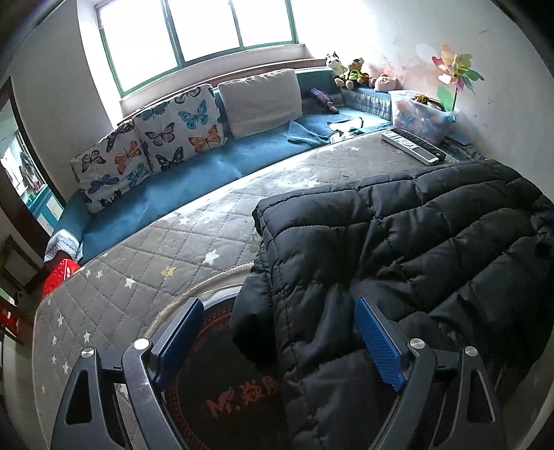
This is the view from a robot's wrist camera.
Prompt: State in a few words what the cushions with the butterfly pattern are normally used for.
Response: resting or leaning against

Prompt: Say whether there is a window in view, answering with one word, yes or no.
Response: Yes

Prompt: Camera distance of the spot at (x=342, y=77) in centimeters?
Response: 139.6 cm.

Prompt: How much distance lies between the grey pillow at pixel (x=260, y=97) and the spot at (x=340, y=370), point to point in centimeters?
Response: 158.6 cm.

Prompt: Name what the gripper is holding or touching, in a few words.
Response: a black quilted garment

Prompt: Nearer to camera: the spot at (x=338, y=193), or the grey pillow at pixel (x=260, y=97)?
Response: The spot at (x=338, y=193).

